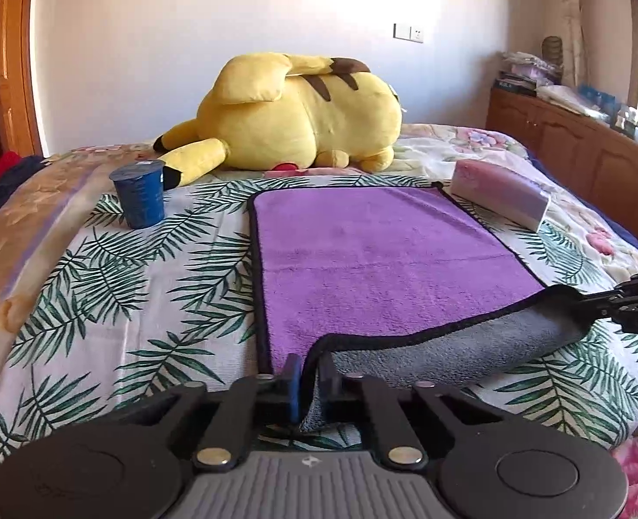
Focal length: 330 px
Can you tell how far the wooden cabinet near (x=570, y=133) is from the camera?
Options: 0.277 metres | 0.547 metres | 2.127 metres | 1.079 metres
1.079 metres
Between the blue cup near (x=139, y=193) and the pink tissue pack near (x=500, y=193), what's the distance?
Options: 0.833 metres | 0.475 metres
0.475 metres
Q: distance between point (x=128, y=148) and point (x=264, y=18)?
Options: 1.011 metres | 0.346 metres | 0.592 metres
1.011 metres
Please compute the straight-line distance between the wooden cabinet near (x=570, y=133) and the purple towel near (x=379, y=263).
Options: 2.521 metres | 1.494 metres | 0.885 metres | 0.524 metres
1.494 metres
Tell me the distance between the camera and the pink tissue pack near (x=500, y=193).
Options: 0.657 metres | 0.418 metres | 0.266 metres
0.418 metres
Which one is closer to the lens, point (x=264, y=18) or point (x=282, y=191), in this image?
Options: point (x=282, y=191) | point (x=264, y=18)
point (x=282, y=191)
